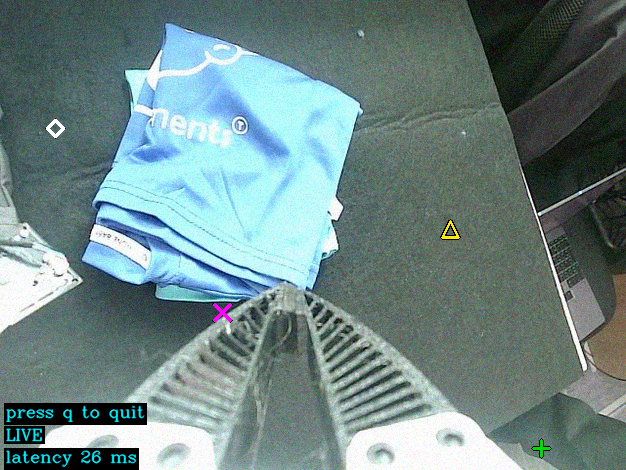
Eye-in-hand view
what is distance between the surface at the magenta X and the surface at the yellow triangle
A straight line from the surface at the magenta X to the surface at the yellow triangle would be 24 centimetres long.
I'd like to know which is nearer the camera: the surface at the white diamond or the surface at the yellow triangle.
Checking the surface at the white diamond against the surface at the yellow triangle, the one with less depth is the surface at the white diamond.
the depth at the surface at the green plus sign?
The depth of the surface at the green plus sign is 93 centimetres.
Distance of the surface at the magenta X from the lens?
From the lens, the surface at the magenta X is about 34 centimetres away.
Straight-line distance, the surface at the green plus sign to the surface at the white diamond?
The actual distance between the surface at the green plus sign and the surface at the white diamond is close to 105 centimetres.
